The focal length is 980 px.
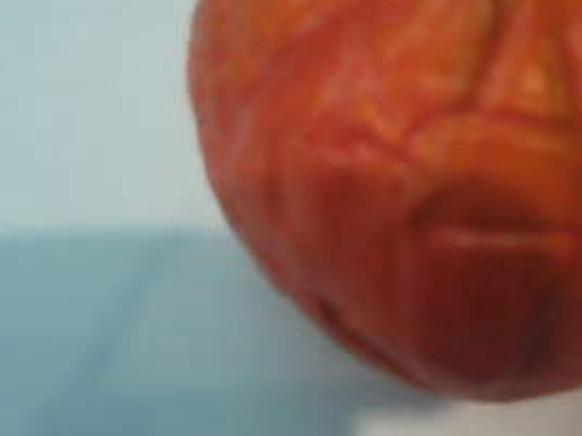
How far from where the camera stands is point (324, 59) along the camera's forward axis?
0.089 m

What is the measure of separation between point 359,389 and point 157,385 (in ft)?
0.096

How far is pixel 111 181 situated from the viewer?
154 millimetres

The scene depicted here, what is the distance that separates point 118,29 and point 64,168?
0.078 ft

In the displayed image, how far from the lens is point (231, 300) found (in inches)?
5.90

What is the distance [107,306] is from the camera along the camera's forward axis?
5.91 inches

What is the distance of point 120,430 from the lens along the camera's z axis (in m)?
0.146

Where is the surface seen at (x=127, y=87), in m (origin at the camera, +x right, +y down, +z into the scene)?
(-0.025, -0.020, 0.157)

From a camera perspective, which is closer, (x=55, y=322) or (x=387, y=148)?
(x=387, y=148)

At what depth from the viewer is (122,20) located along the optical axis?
0.524 ft

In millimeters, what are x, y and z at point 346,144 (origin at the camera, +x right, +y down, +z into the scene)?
(5, -7, 87)

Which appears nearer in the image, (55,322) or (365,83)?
(365,83)

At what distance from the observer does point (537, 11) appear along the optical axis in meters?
0.082

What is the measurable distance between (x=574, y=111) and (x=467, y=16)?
0.040ft

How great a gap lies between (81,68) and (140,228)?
0.090ft

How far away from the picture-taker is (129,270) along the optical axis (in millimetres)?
151

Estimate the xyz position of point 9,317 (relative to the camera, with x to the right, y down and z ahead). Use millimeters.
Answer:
(-40, 14, 151)

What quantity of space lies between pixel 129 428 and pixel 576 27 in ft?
0.305

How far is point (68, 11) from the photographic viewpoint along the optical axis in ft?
0.527

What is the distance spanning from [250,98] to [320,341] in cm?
6.0
